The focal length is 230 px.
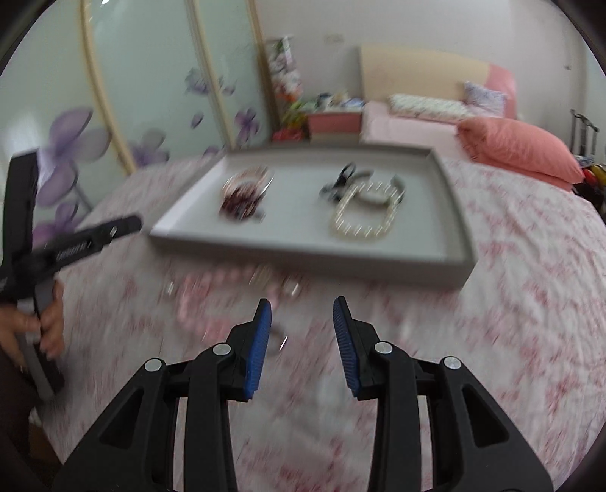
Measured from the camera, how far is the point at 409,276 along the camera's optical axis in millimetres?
153

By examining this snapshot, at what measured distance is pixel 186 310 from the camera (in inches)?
7.09

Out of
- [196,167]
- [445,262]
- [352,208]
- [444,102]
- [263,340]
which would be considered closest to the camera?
[263,340]

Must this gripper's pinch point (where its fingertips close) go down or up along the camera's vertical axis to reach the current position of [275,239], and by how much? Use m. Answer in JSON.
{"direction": "up", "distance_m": 0.042}

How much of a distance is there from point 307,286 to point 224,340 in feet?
0.252

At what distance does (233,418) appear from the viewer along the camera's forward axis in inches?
4.50

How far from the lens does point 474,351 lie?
117mm

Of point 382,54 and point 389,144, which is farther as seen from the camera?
point 382,54

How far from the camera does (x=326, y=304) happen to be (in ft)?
0.554

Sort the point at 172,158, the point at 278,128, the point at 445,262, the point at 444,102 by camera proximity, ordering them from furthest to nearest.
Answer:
the point at 278,128, the point at 444,102, the point at 172,158, the point at 445,262

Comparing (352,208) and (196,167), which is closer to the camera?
(352,208)

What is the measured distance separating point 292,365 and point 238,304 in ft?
0.221

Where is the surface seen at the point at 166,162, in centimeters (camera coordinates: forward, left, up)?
(103.2, 72.2, 44.4)

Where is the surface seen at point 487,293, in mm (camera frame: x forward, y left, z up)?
(144, -151, -39)

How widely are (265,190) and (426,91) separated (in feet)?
6.614

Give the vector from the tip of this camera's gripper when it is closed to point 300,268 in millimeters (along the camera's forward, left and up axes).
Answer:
(51, 3, 19)

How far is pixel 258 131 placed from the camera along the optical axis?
1.853m

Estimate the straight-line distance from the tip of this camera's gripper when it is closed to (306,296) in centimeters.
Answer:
4.7

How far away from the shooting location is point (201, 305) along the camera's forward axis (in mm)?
182

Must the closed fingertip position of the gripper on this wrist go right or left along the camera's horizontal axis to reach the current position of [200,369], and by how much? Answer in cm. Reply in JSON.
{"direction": "left", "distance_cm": 3.5}

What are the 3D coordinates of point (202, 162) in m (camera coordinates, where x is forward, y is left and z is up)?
(0.429, 0.207, 0.171)

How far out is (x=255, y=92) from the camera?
5.487ft

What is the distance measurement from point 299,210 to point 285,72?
1.968 m

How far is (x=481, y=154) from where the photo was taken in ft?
2.565

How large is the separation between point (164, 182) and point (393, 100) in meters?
1.714

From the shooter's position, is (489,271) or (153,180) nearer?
(489,271)

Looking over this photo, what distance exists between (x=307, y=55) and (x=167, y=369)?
2.312 meters
